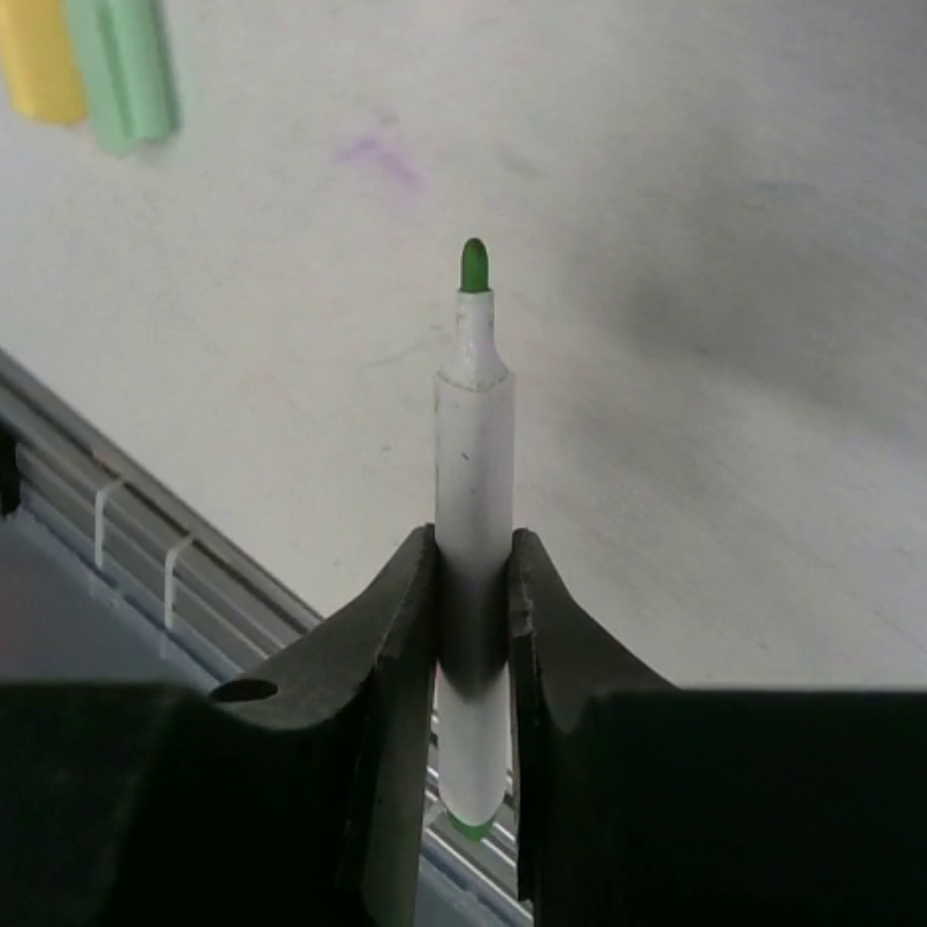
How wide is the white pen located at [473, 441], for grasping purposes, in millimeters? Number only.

13

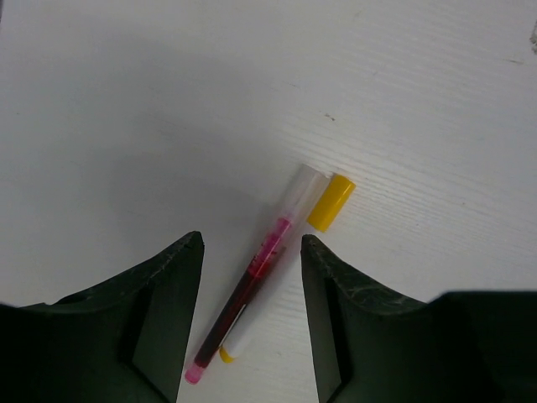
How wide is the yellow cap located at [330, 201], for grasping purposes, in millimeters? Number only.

12

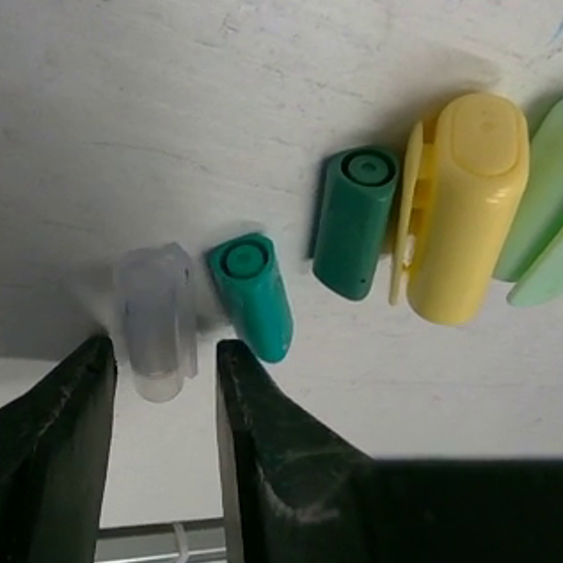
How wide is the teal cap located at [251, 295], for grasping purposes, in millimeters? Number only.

13

